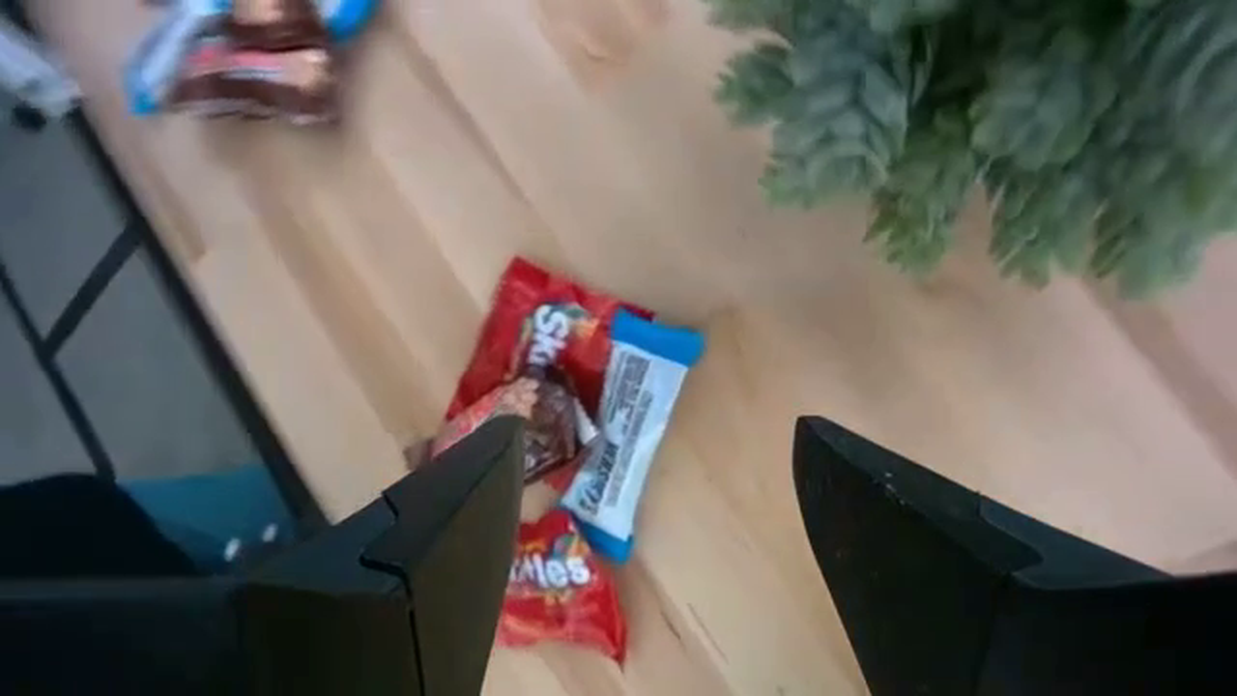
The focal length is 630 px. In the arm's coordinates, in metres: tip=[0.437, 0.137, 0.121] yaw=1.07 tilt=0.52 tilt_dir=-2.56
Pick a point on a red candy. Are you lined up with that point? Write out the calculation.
Red candy: pixel (561, 606)
Spot straight below the gripper: (805, 357)
Error right in the image ≈ -0.088 m
Error up in the image ≈ -0.105 m
Image right, in the arm's axes = (cos(yaw), sin(yaw)) = (cos(1.07), sin(1.07)) = (0.480, 0.877)
Image up, in the arm's axes = (-sin(yaw), cos(yaw)) = (-0.877, 0.480)
Move = error right × image right + error up × image up = -0.088 × (0.480, 0.877) + (-0.105) × (-0.877, 0.480) = (0.050, -0.128) m
Goal = tip + move = (0.437, 0.137) + (0.050, -0.128) = (0.487, 0.009) m
Length of the move = √(0.050² + (-0.128)²) = 0.137 m
Lined up (within 0.02 m)? 0.137 ≥ 0.02, so no
